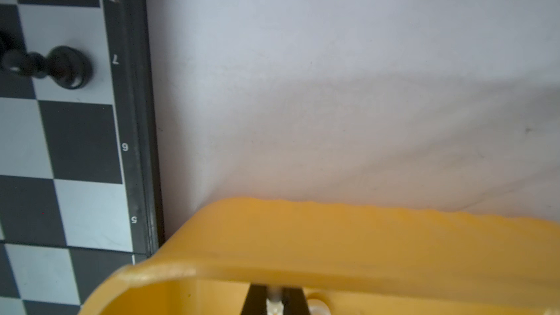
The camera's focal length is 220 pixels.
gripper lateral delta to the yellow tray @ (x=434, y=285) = 43 mm to the right.
